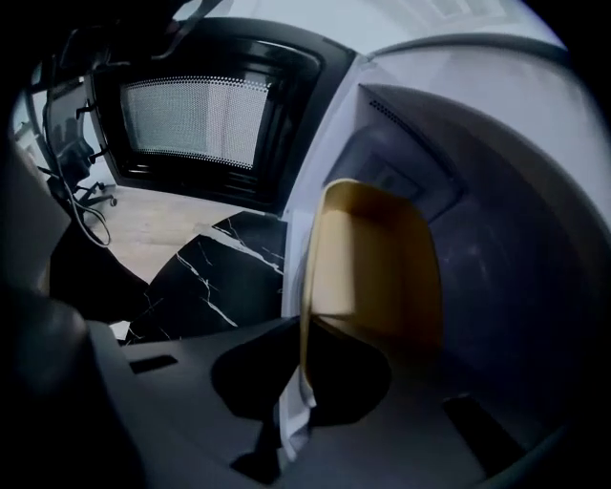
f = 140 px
- distance camera to the spot at pixel x=242, y=159: 16.7 centimetres
- nearer item, the spot at pixel x=205, y=147 vs the spot at pixel x=184, y=205: the spot at pixel x=205, y=147
- sensor-to-round black marble table at x=219, y=278 distance: 17.4 centimetres
